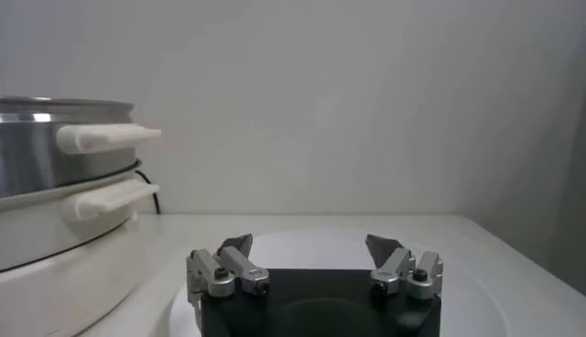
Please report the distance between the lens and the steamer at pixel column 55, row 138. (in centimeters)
The camera is 25.2cm from the steamer at pixel column 55, row 138.
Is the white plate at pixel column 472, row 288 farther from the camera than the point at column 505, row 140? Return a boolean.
false
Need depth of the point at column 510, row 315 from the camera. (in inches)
It's roughly 12.1in from the lens.
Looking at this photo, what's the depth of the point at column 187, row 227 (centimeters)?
Depth: 56.6cm.
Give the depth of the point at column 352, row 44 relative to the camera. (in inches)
It's roughly 22.0in from the lens.
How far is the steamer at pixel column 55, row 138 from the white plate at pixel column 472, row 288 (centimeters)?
Estimated: 42.9cm.
